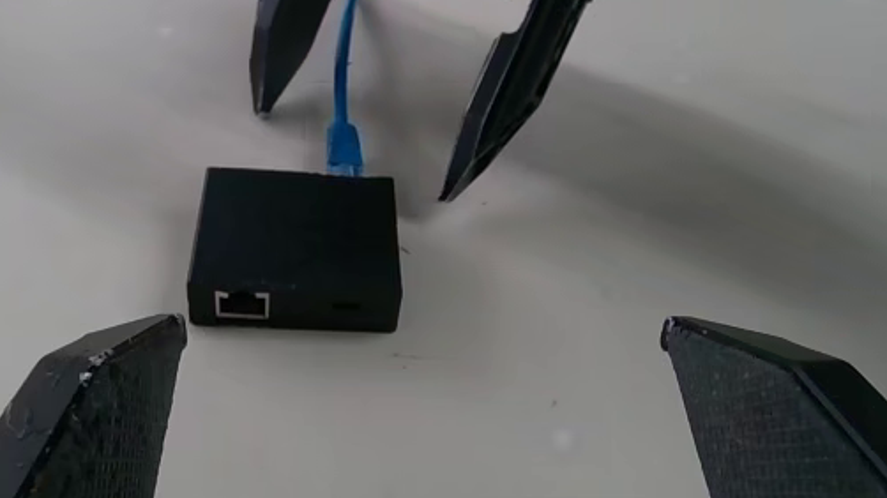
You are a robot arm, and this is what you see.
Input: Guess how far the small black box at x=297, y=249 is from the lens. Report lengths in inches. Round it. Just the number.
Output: 7
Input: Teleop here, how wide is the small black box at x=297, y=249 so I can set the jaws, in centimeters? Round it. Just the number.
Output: 5
